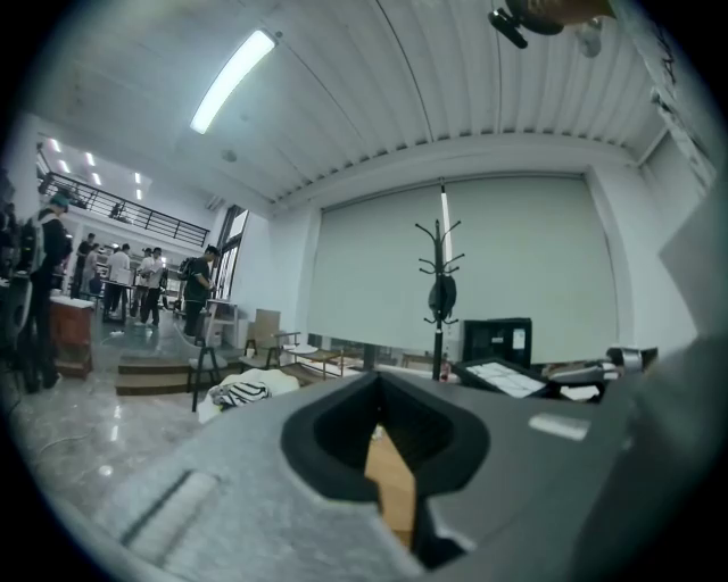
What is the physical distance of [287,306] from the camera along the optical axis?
2.14 metres

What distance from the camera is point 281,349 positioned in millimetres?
1504

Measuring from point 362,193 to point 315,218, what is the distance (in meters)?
0.77

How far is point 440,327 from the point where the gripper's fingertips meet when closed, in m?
1.03

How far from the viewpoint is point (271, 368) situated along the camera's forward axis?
1535 mm

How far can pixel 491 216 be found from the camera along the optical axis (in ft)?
4.62

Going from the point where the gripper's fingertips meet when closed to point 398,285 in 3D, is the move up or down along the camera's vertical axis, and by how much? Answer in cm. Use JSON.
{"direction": "up", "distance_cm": 8.0}

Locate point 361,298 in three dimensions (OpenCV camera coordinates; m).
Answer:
(-0.117, 0.111, 1.895)

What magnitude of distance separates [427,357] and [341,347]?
1039 mm

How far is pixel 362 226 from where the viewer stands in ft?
6.75

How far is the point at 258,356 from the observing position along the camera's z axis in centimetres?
178.7

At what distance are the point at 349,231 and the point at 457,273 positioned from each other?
1390mm

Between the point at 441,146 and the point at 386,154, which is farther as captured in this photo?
the point at 386,154

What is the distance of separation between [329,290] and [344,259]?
1.400ft

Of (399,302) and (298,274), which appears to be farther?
(298,274)

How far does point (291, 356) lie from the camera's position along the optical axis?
77.74 inches

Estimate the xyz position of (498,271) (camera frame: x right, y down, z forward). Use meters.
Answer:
(1.131, -0.155, 1.326)

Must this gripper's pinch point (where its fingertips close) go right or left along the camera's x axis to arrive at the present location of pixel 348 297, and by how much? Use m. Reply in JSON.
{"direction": "left", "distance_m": 0.275}

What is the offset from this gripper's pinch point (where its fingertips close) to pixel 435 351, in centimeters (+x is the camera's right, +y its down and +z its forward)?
(39.2, 34.8, 90.3)

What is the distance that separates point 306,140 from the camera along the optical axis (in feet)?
4.95

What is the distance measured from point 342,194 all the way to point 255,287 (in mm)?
2081

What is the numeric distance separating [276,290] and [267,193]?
1.68m

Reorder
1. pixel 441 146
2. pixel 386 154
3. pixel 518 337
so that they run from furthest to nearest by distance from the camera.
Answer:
1. pixel 386 154
2. pixel 441 146
3. pixel 518 337

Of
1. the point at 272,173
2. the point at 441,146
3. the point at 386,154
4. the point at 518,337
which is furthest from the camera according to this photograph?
the point at 272,173

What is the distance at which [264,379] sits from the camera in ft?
4.27

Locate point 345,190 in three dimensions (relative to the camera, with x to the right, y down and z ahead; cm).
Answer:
(-35.3, -130.8, 209.0)

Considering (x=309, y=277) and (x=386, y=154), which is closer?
(x=386, y=154)
